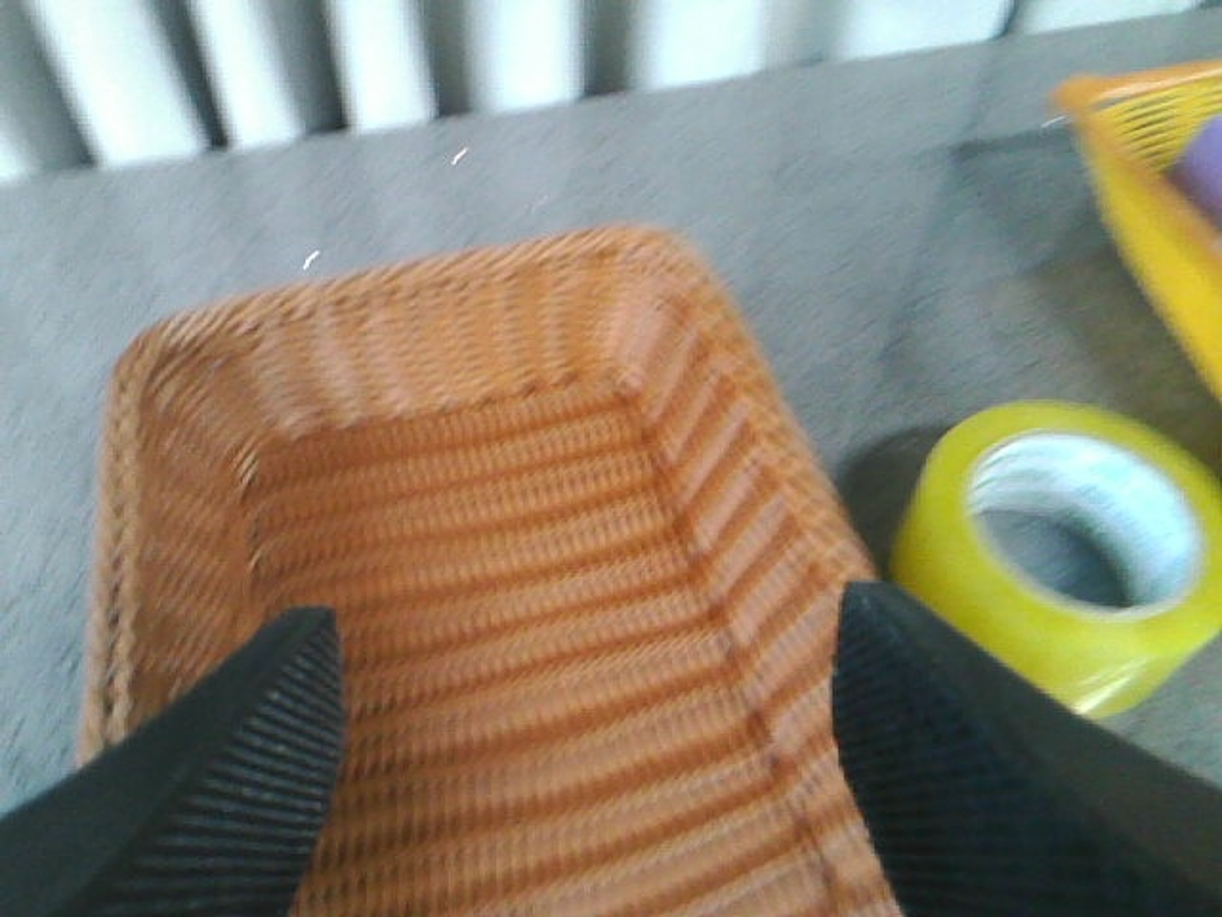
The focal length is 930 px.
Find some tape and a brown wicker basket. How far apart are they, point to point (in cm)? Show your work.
Tape: pixel (1083, 469), depth ≈ 38.3 cm
Brown wicker basket: pixel (524, 457), depth ≈ 40.4 cm
Difference in the image plane ≈ 23.0 cm
Depth difference = 40.4 - 38.3 = 2.1 cm
Straight-line distance = sqrt(difference in the image plane^2 + depth difference^2) = sqrt(23.0^2 + 2.1^2) = 23.1 cm
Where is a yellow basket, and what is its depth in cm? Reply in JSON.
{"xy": [1135, 119], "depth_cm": 49.5}
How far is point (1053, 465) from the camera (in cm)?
38.6
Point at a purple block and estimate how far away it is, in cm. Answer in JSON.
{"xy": [1190, 180], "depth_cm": 47.8}
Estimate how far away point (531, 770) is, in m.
0.322
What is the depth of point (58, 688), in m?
0.352
